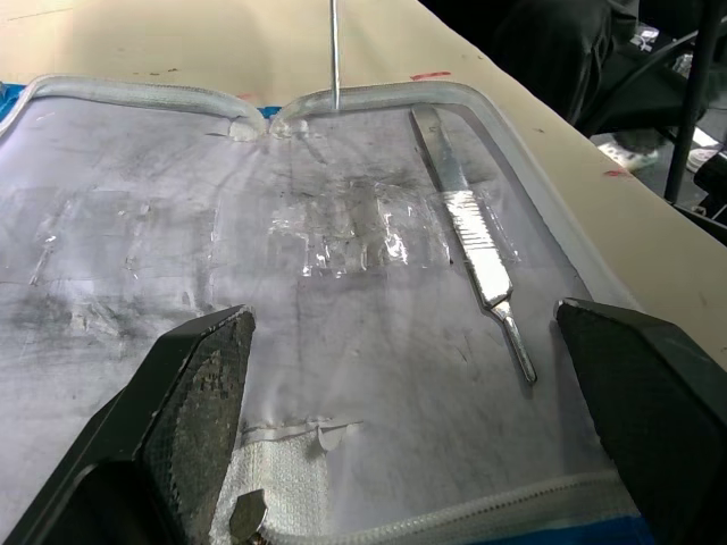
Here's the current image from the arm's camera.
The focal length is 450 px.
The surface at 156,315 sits 99 mm from the camera.
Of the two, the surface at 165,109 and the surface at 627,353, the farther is the surface at 165,109.
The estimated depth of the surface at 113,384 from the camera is 87 mm.
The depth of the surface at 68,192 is 125 mm.
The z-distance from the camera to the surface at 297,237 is 117 mm.
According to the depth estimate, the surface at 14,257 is 107 mm from the camera.
